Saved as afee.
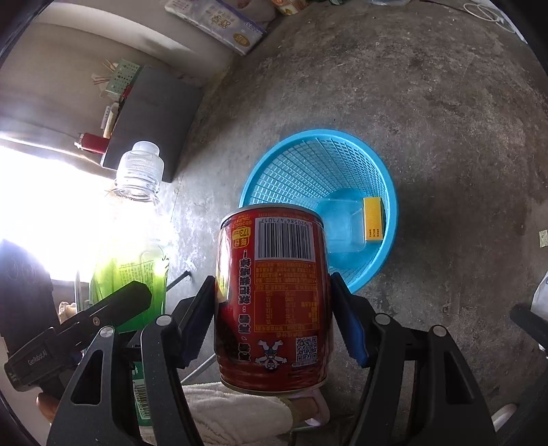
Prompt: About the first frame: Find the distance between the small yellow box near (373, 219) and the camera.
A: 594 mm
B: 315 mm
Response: B

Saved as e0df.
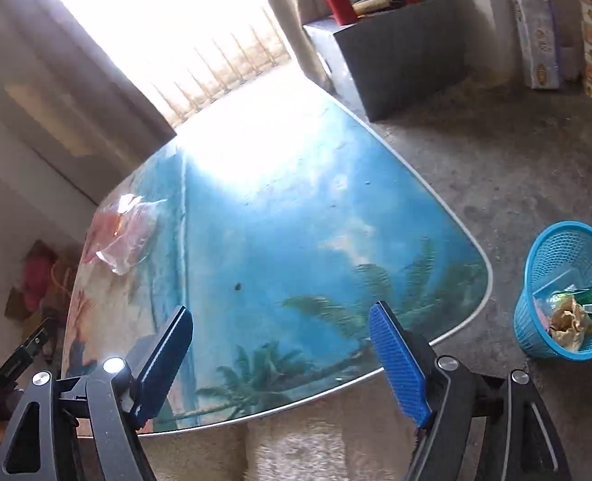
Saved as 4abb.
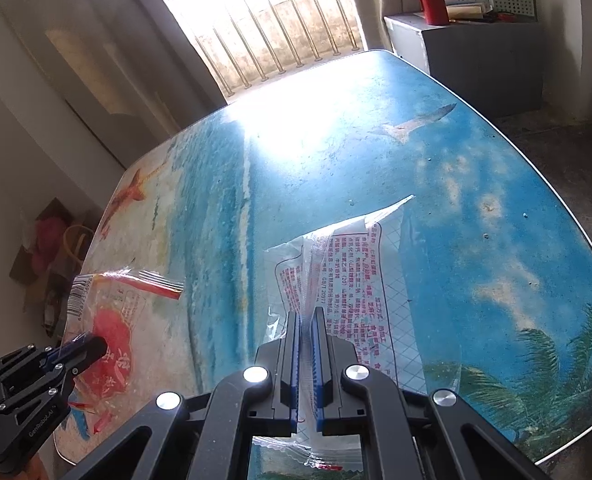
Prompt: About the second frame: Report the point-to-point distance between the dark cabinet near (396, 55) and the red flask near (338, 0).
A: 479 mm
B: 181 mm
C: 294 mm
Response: C

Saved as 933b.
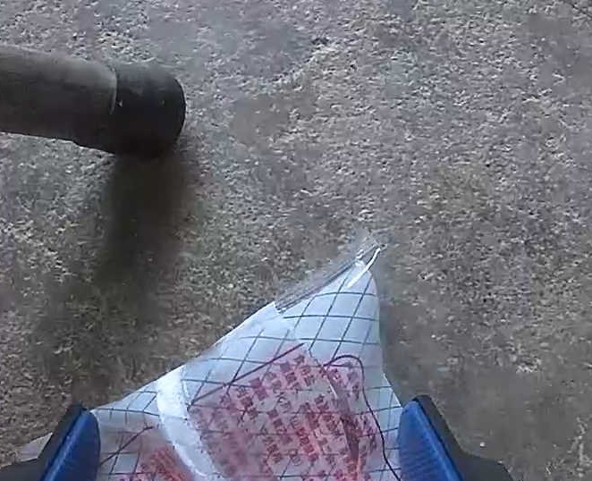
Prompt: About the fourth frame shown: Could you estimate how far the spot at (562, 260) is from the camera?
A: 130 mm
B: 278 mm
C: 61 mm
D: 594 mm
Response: A

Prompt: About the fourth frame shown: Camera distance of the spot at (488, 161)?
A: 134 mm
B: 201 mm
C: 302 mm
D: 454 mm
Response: A

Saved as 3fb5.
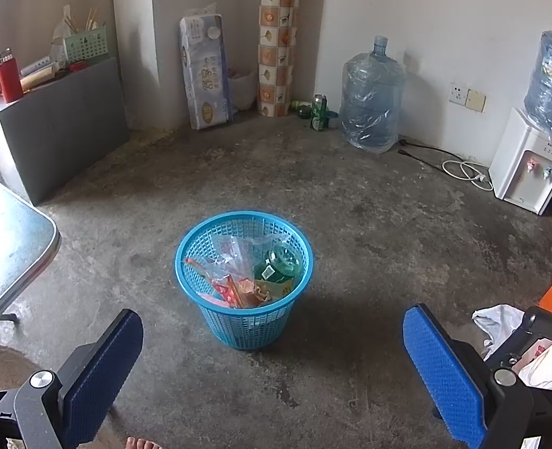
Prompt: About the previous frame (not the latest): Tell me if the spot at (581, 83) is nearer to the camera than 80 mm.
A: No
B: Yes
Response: A

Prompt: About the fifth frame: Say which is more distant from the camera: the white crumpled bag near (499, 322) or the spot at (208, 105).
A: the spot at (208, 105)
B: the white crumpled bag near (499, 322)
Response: A

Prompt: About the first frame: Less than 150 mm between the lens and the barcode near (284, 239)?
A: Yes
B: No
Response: A

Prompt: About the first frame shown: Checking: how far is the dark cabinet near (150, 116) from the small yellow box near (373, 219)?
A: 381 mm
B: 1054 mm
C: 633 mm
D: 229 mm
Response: B

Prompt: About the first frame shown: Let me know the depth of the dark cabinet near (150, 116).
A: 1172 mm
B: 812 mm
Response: B

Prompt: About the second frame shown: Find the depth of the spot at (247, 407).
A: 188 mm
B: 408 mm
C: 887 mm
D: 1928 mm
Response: A

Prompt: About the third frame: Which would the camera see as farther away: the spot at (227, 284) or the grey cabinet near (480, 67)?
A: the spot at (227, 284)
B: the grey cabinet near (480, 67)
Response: B

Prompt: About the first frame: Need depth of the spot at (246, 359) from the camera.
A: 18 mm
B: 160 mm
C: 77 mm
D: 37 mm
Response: C

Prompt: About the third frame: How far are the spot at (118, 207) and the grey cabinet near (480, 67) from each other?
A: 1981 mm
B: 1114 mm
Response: B

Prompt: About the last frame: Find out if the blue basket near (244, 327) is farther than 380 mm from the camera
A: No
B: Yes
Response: B

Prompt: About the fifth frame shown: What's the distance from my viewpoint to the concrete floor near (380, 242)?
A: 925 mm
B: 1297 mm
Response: A

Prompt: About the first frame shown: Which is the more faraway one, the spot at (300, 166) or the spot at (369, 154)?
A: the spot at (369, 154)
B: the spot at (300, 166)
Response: B

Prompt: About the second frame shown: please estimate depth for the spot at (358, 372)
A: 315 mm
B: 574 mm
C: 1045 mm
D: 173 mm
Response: D

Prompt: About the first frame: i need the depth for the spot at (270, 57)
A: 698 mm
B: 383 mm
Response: A

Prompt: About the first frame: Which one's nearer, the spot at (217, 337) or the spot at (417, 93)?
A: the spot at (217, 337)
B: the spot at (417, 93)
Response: A

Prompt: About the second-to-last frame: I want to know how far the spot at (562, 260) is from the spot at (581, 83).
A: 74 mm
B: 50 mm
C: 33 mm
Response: B

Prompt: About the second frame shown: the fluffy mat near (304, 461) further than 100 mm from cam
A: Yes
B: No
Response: A

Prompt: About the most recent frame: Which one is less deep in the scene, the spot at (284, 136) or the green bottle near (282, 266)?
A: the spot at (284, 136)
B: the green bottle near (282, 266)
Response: B

